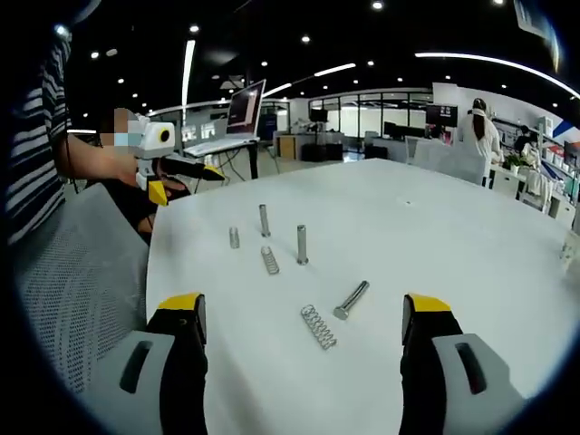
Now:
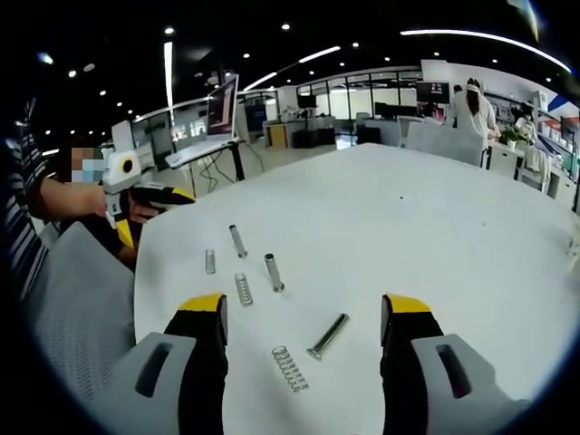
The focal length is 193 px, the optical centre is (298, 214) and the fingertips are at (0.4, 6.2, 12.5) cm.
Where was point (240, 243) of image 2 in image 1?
[266, 223]
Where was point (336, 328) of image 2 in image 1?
[359, 291]
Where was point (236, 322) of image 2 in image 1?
[263, 288]
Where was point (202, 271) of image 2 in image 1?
[226, 245]
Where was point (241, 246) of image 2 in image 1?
[266, 226]
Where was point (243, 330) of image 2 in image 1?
[270, 294]
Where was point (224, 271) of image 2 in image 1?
[247, 247]
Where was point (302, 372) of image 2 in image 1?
[329, 329]
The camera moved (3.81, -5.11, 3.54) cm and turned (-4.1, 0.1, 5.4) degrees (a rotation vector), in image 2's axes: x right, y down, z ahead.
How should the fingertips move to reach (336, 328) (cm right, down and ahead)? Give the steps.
Same point in image 1: (359, 291)
Lens distortion: too large to triangulate
Depth by eye ≈ 17.6 cm
Right of the camera ≈ 4.0 cm
Down from the camera ≈ 12.0 cm
Offset = (right, down, depth) - fingertips = (4.0, 12.0, 17.6) - (0.4, 6.2, 12.5) = (3.6, 5.8, 5.1) cm
Would the fingertips close on that exact spot? no
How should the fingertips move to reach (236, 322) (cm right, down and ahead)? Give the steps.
Same point in image 1: (263, 288)
Lens distortion: too large to triangulate
Depth by eye ≈ 19.6 cm
Right of the camera ≈ -7.3 cm
Down from the camera ≈ 12.9 cm
Offset = (right, down, depth) - fingertips = (-7.3, 12.9, 19.6) - (0.4, 6.2, 12.5) = (-7.7, 6.7, 7.1) cm
Would the fingertips close on that exact spot? no
